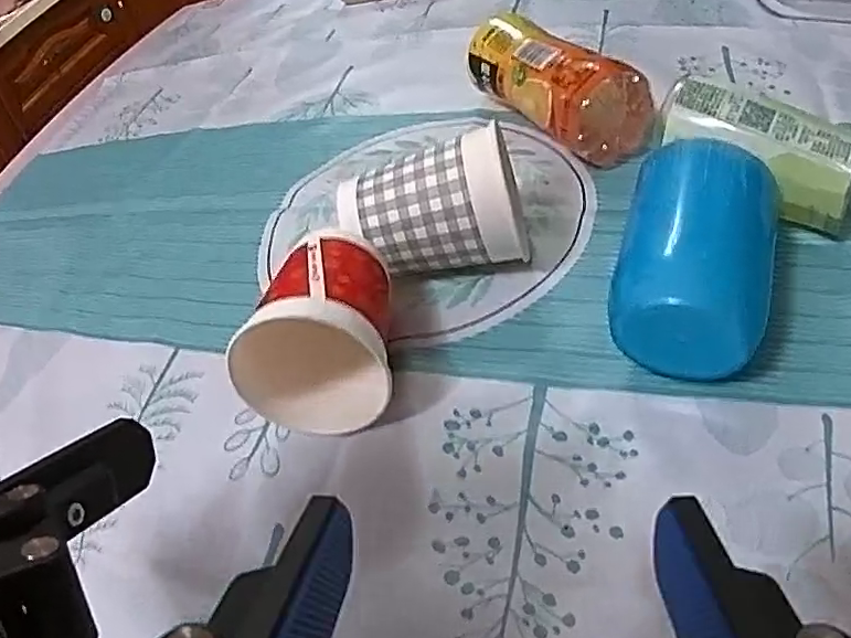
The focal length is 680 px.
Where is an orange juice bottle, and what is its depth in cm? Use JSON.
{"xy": [567, 97], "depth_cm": 36.6}
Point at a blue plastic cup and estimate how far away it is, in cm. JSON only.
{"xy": [694, 257], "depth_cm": 26.5}
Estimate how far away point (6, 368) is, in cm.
37.1
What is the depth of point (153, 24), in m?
1.593
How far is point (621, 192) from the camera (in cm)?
38.2
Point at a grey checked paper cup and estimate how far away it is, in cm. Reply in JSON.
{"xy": [440, 208], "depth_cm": 31.3}
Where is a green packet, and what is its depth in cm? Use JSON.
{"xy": [777, 147], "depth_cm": 30.9}
